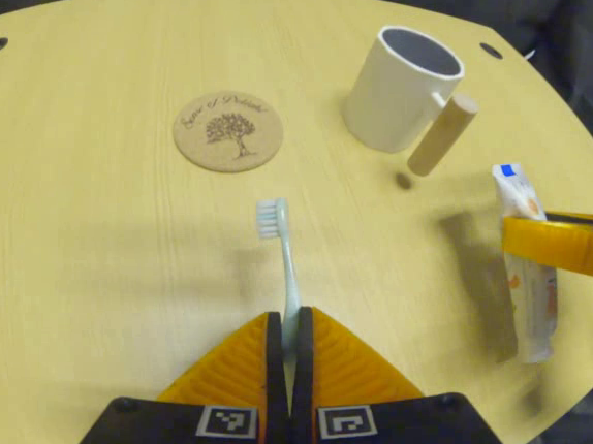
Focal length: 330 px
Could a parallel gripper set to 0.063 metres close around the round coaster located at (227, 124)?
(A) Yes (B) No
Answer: B
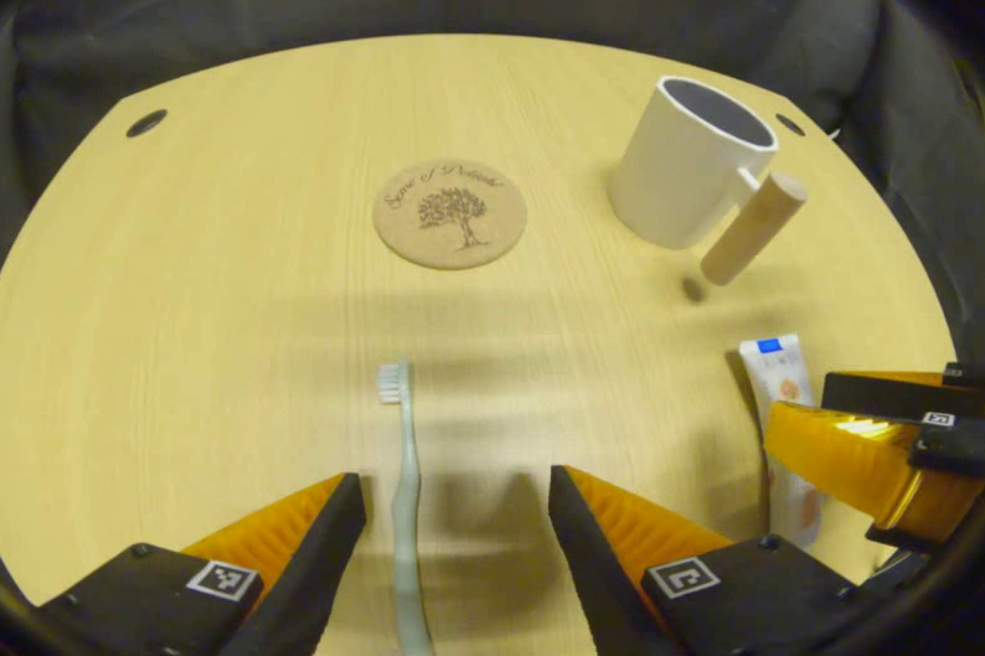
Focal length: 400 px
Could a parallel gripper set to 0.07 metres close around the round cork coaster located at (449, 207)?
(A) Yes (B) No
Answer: B
